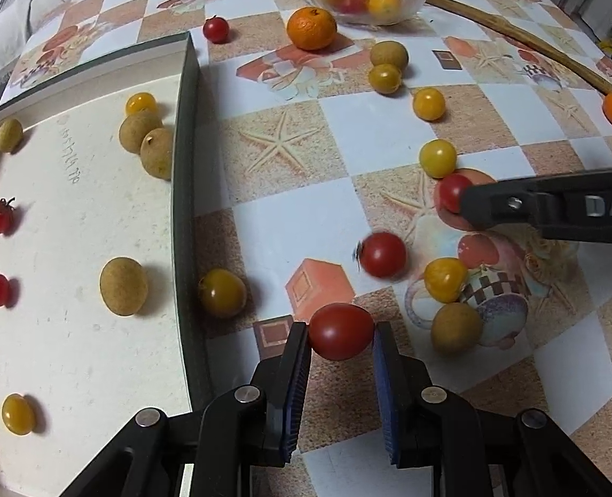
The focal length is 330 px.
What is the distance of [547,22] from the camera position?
276 mm

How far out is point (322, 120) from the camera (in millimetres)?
192

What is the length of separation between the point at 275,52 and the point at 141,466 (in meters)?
0.253

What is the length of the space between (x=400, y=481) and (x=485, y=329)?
0.089 metres

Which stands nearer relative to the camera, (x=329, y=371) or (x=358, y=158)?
(x=329, y=371)

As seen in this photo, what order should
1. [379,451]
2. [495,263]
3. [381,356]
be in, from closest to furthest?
[381,356]
[379,451]
[495,263]

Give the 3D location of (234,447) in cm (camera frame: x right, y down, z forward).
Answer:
(-1.6, 4.1, 5.8)

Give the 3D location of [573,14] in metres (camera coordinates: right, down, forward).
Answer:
(1.851, -1.714, 1.294)

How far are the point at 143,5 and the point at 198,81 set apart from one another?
0.612 ft

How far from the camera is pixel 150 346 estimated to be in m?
0.142

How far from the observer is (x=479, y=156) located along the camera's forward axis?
186 mm

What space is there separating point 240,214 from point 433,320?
0.109 meters

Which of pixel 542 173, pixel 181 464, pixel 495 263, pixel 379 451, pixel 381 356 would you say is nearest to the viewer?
pixel 181 464

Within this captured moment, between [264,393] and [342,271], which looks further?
[342,271]

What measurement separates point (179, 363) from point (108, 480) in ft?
0.311

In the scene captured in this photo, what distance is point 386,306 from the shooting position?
0.153 meters

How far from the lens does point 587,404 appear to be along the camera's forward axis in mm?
129

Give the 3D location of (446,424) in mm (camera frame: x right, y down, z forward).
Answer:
(30, 40, 61)

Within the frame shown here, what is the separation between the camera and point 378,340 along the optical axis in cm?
10.5

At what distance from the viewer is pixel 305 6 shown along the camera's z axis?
0.799 feet

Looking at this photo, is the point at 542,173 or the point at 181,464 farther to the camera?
the point at 542,173

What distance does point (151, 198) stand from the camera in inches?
6.66

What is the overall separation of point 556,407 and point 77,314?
0.271 metres
